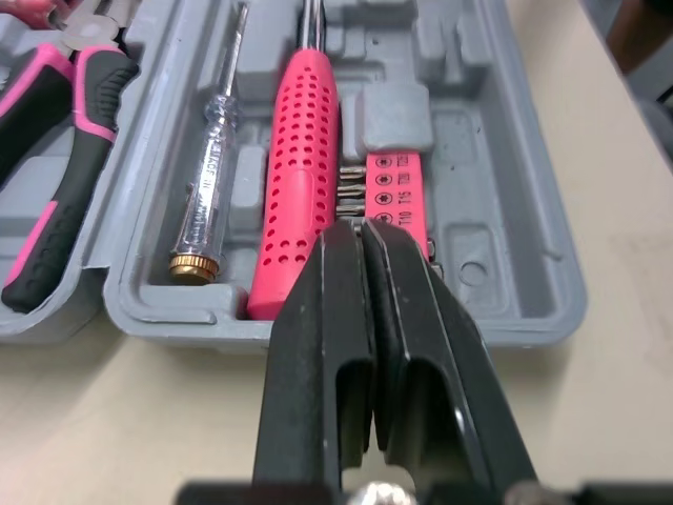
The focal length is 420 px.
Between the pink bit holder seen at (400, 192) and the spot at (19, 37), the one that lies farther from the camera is the spot at (19, 37).
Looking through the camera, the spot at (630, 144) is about 14 cm away.
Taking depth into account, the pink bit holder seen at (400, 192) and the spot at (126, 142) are 9 cm apart.
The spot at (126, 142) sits 13 cm from the camera.
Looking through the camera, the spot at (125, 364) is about 11 cm away.
